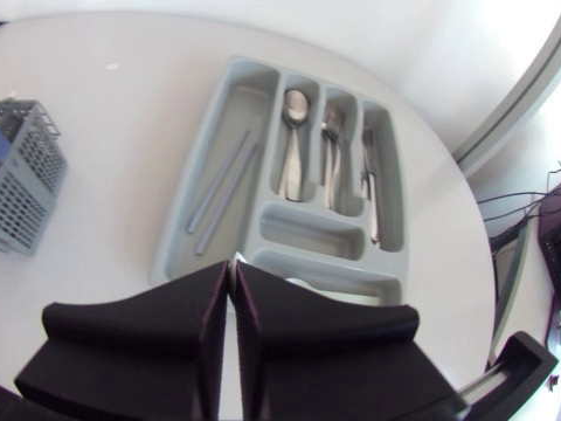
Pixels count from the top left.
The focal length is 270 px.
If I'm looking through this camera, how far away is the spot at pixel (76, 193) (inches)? 10.3 in, roughly.
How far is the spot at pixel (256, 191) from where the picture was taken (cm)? Depth: 28.4 cm.
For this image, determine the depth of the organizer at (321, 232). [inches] 12.3 in.
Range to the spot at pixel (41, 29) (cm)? 38.0 cm.
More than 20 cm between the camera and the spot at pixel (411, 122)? Yes
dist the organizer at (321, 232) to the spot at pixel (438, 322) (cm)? Close to 24.7 cm.
